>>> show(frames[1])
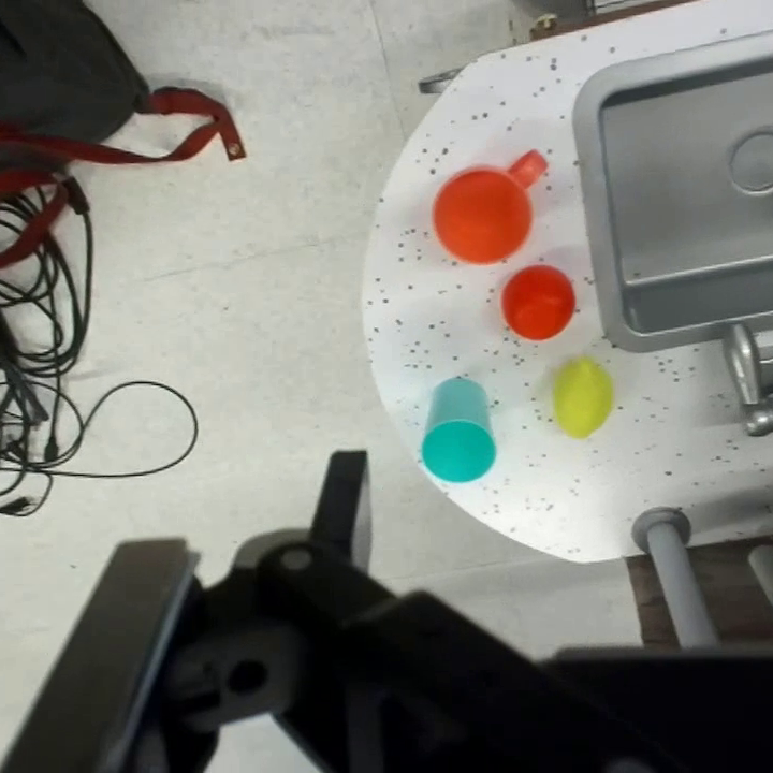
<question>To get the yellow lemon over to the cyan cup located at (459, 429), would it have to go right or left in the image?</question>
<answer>left</answer>
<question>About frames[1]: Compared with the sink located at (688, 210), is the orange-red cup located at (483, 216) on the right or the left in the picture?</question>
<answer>left</answer>
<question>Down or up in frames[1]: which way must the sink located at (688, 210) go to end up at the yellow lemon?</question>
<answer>down</answer>
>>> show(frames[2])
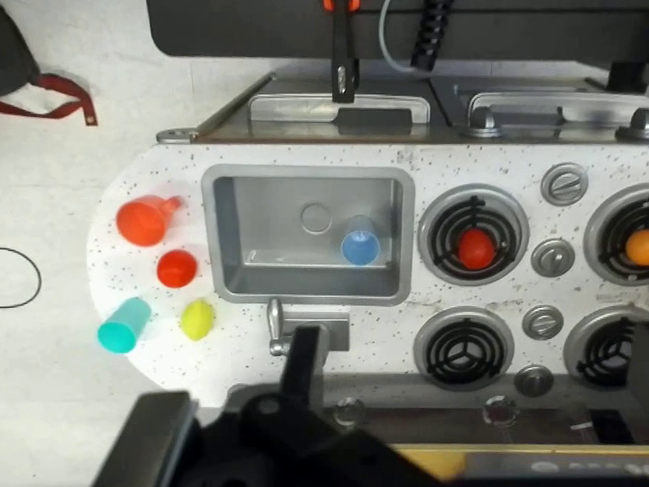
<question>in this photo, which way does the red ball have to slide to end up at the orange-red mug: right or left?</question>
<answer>left</answer>
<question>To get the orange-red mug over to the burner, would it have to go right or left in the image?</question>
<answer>right</answer>
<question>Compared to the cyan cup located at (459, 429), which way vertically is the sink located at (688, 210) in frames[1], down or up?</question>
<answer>up</answer>
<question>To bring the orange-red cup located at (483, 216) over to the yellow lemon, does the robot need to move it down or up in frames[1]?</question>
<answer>down</answer>
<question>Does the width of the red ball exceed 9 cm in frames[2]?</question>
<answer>nope</answer>
